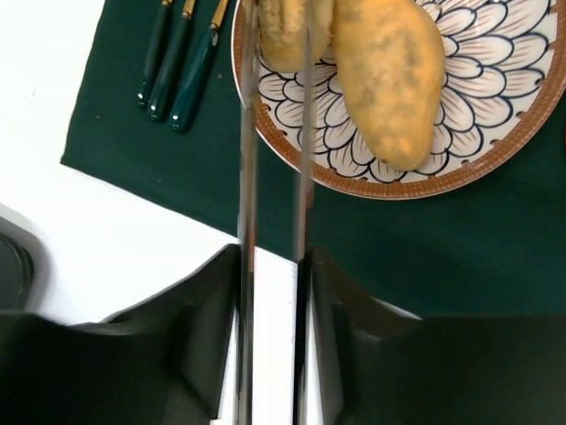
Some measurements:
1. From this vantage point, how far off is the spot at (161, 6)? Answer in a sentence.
The range from the camera to the spot at (161, 6) is 27.6cm.
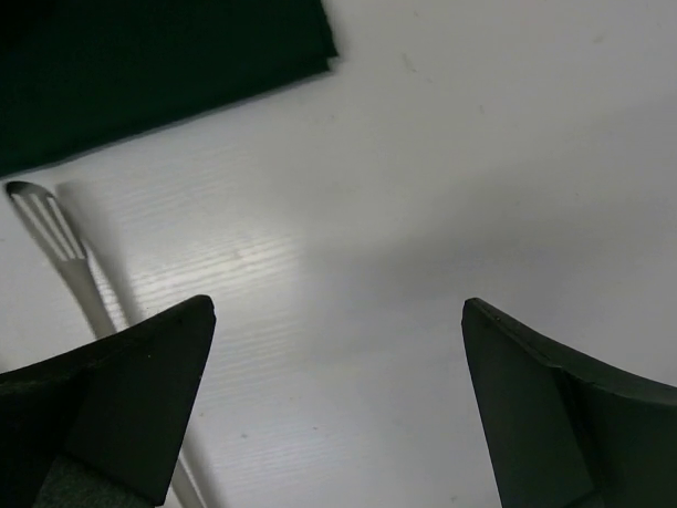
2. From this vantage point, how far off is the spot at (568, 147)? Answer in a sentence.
The range from the camera to the spot at (568, 147) is 26.5cm.
